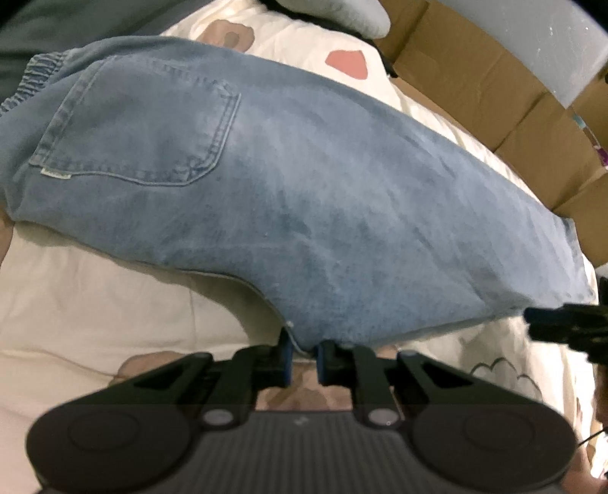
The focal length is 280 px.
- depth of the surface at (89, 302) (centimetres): 13.0
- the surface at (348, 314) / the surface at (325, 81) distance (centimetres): 20.3
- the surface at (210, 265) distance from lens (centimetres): 14.3
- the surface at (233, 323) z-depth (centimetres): 15.2
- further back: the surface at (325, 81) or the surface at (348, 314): surface at (325, 81)
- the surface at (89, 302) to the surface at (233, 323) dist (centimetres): 9.2
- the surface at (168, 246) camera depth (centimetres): 13.9
